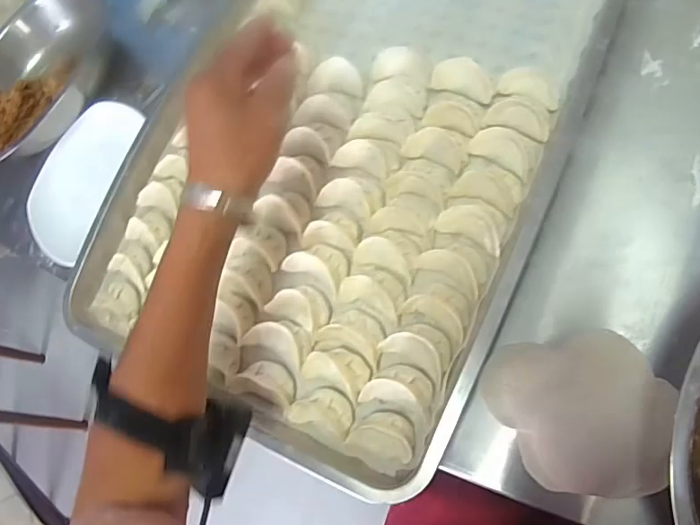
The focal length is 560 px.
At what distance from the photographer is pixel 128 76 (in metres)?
0.612

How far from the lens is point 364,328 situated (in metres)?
0.423

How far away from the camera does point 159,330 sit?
298mm

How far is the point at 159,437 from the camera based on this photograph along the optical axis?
0.288 metres

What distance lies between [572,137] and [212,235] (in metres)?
0.279

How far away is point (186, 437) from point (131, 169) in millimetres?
324

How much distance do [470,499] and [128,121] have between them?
55.1 cm

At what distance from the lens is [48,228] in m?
0.584

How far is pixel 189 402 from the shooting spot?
30.8 centimetres

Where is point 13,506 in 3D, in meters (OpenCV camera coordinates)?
(-0.534, 0.344, 0.677)

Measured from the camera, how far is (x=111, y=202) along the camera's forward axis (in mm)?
517

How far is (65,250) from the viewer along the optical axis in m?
0.579

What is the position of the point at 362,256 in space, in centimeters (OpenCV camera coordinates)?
(1.0, -0.5, 45.1)

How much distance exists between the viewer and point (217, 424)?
0.339m

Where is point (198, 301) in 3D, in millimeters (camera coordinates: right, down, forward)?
(-88, 21, 313)
